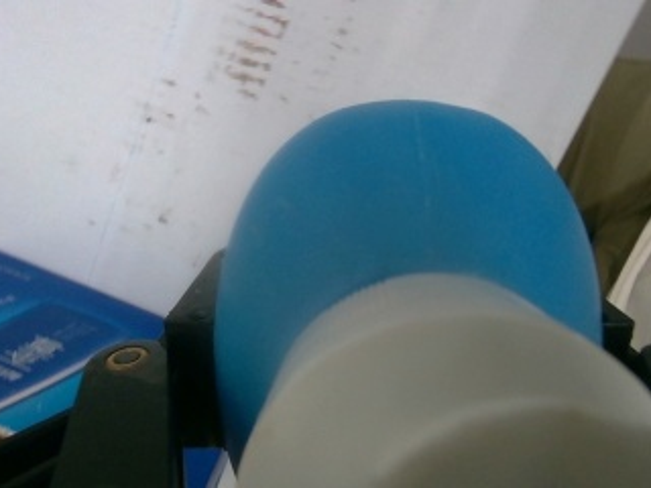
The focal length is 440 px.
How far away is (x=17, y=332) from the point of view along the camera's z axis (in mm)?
270

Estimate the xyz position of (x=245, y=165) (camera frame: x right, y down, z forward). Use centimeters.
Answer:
(-6.0, -5.9, 33.6)

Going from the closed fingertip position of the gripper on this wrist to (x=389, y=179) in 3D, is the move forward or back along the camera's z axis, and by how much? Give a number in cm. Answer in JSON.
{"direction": "back", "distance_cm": 2.4}

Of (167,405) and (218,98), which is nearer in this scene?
(167,405)

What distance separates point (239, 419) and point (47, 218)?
339 millimetres

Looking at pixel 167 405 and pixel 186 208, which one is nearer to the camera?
pixel 167 405

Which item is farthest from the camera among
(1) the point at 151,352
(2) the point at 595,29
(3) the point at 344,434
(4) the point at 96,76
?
(4) the point at 96,76

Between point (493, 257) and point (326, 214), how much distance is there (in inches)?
1.30

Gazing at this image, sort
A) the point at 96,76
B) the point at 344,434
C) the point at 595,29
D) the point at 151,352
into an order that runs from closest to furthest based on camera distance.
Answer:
the point at 344,434 < the point at 151,352 < the point at 595,29 < the point at 96,76

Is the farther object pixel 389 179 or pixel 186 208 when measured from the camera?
pixel 186 208

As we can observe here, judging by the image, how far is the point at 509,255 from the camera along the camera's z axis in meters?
0.08

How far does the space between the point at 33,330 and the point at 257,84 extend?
222 millimetres

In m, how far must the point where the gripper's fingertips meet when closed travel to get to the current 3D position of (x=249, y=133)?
0.25

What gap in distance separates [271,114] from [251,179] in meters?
0.05

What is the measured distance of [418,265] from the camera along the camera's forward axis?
82mm

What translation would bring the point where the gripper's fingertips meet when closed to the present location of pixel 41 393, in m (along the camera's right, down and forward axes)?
(-0.161, 0.071, 0.120)

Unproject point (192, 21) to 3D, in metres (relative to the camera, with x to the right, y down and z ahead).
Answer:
(-0.096, -0.161, 0.321)

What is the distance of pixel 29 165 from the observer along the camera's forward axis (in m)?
0.35

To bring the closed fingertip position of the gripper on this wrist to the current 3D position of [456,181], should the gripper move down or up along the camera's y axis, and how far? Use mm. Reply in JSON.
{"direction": "up", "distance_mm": 20}

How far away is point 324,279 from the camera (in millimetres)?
84

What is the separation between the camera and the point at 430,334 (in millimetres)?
61

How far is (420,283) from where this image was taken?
73mm

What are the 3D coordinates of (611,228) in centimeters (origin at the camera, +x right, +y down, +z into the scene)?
(28.3, -1.5, 42.9)

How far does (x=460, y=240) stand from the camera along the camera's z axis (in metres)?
0.08

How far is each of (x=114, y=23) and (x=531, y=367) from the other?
36.9cm

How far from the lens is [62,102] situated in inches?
13.26

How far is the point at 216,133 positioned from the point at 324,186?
0.871 feet
